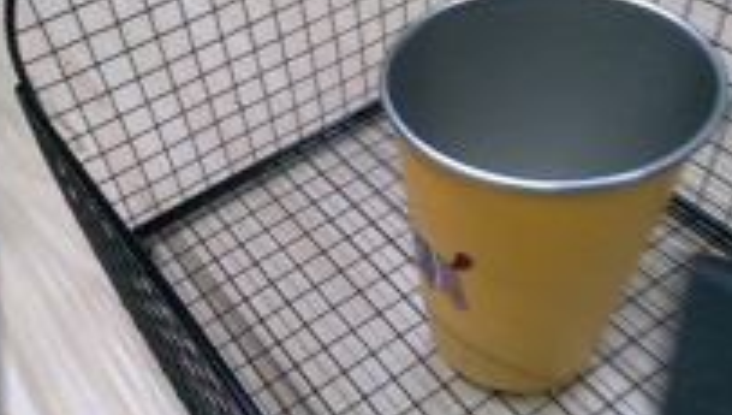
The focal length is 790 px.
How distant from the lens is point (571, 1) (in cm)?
24.2

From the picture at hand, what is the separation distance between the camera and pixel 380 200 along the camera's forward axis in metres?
0.350

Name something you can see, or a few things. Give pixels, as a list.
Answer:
- cup [546, 178]

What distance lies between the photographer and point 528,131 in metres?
0.278

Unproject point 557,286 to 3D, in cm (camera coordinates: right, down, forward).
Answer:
(5.0, 2.1, 22.0)

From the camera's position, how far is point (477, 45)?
0.252 meters

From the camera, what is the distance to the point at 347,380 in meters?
0.287

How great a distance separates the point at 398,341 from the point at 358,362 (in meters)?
0.018

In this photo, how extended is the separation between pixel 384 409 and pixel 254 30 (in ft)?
0.828

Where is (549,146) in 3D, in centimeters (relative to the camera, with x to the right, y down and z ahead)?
(6.1, -2.1, 28.0)

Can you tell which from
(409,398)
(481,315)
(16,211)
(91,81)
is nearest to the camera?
(481,315)

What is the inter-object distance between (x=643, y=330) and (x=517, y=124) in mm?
88

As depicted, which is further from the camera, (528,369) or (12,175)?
(12,175)

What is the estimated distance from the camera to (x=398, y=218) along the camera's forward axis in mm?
343

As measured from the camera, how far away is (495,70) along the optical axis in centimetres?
26.0

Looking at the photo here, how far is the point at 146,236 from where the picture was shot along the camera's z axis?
1.115 ft

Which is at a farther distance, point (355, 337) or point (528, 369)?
point (355, 337)
